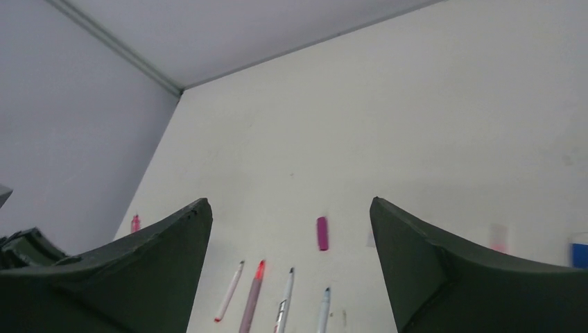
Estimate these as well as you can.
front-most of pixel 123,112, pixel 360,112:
pixel 360,112
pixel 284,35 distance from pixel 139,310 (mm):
624
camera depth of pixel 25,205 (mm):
650
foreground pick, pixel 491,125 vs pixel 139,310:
pixel 139,310
